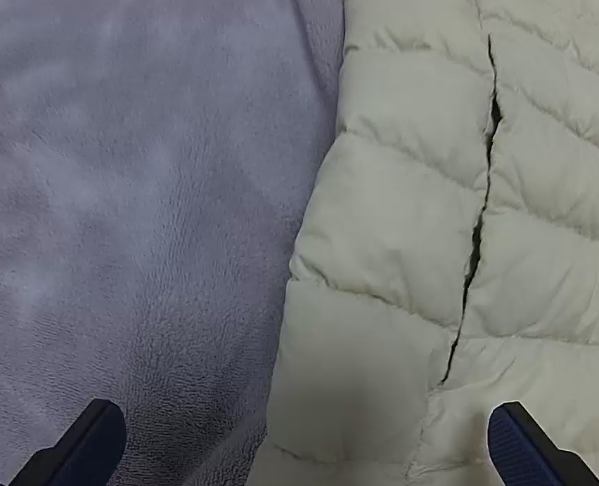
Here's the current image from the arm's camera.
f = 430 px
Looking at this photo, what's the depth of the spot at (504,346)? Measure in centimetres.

11.9 centimeters

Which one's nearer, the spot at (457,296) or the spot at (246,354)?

the spot at (457,296)

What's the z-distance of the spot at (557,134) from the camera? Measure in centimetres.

13.4 centimeters

